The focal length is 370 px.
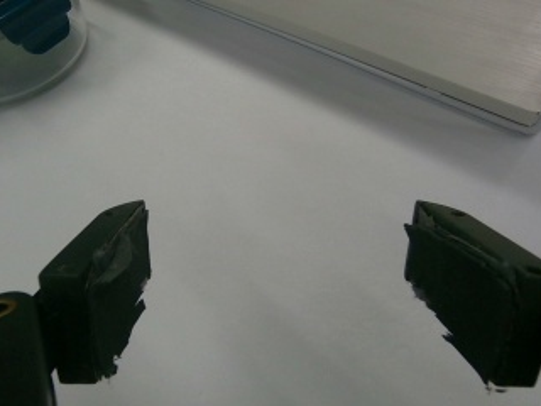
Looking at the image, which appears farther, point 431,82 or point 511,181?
point 431,82

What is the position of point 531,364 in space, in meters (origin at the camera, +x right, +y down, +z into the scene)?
(0.048, 0.030, 0.071)

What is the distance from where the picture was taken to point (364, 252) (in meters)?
0.186

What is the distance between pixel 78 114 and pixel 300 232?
0.182 meters

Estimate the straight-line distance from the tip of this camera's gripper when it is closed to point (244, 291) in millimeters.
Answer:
76

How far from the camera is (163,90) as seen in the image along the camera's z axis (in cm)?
26.3

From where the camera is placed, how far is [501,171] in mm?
207

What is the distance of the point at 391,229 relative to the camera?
192 mm

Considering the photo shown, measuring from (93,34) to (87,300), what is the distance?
31.9 centimetres

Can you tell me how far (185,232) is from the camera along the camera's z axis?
0.197m

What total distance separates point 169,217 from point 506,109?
200 millimetres

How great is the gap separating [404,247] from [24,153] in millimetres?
244

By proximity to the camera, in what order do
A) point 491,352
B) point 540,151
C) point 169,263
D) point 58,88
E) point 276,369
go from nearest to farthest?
1. point 491,352
2. point 276,369
3. point 169,263
4. point 540,151
5. point 58,88

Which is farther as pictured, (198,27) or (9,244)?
(198,27)

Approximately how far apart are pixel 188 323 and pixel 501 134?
0.203 meters

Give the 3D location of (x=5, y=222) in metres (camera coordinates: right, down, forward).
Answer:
(-0.157, 0.012, 0.206)

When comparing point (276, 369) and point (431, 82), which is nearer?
point (276, 369)

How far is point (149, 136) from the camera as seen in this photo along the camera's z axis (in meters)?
0.238

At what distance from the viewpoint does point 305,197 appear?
206 mm

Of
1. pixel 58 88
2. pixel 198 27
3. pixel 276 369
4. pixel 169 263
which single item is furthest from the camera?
pixel 198 27

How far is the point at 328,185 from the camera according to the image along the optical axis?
0.209 m

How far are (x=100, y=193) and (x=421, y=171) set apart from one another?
18.7 cm

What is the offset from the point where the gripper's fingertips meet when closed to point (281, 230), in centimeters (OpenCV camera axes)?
(0.4, 0.8, 8.2)

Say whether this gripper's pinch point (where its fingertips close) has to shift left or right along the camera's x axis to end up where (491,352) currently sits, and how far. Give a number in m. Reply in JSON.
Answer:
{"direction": "right", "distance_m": 0.041}

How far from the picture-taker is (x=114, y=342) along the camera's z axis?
0.237ft

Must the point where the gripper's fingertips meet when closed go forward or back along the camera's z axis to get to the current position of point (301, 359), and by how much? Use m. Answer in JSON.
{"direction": "forward", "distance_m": 0.047}

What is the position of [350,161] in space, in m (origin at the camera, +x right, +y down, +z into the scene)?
(0.046, -0.024, 0.217)
